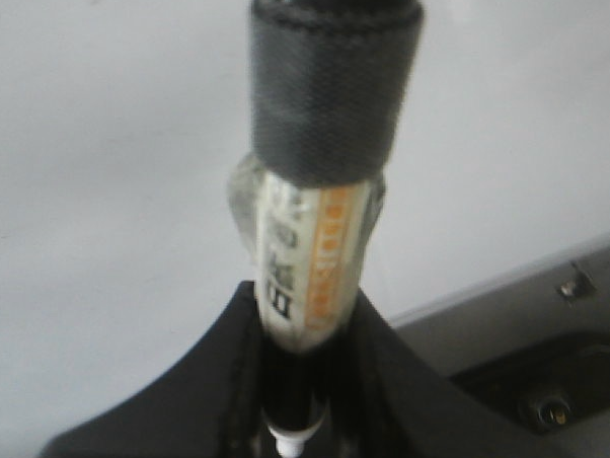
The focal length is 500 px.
depth of pixel (460, 103): 19.5 cm
pixel (249, 103) vs pixel (402, 426) farther: Pixel (249, 103)
pixel (420, 105) depth: 18.9 cm
estimated 3D distance, pixel (95, 86) to pixel (249, 103): 4.7 cm
which farther pixel (69, 97) or pixel (10, 214): Pixel (10, 214)
Distance (pixel (10, 214), pixel (69, 97)): 5.5 cm
